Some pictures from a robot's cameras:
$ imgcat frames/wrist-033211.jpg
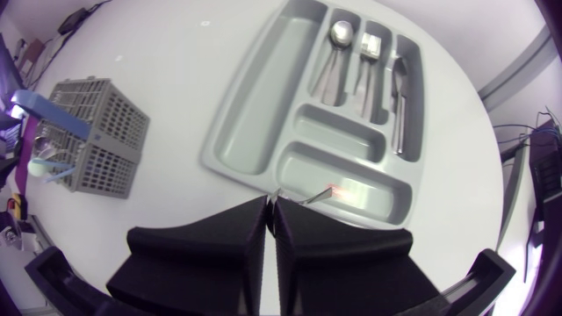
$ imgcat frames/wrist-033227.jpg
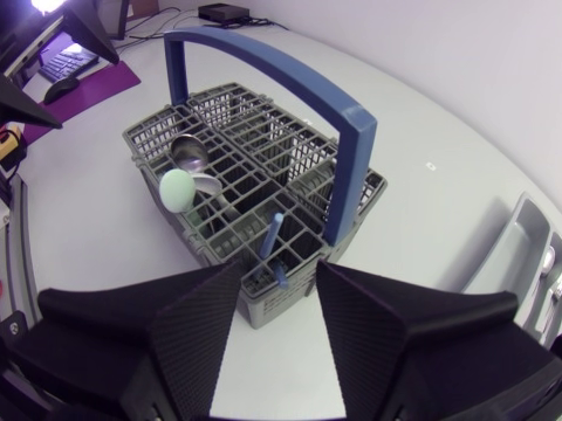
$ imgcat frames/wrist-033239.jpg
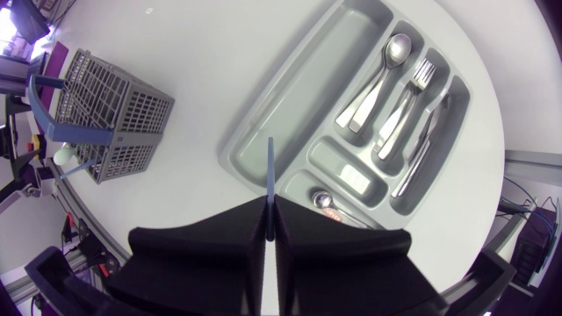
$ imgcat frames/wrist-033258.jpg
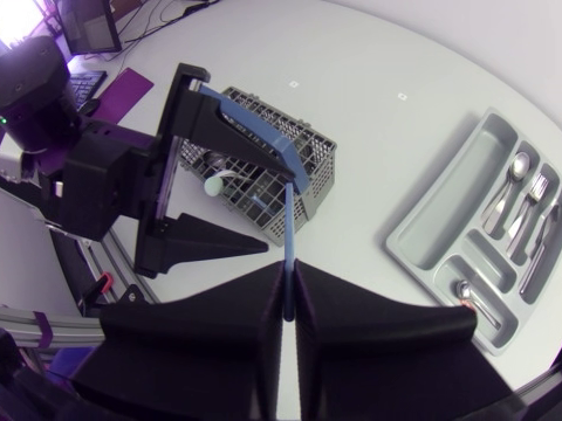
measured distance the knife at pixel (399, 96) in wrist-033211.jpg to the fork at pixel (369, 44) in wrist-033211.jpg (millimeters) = 117
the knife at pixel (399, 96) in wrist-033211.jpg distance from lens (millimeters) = 293
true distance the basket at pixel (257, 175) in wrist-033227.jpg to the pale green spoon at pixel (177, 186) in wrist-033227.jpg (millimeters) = 78
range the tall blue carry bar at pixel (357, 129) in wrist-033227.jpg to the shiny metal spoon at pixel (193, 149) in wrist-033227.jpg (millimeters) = 136
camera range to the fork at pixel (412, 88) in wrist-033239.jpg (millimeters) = 264
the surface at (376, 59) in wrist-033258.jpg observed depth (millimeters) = 521
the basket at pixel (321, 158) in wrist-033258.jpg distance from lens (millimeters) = 329
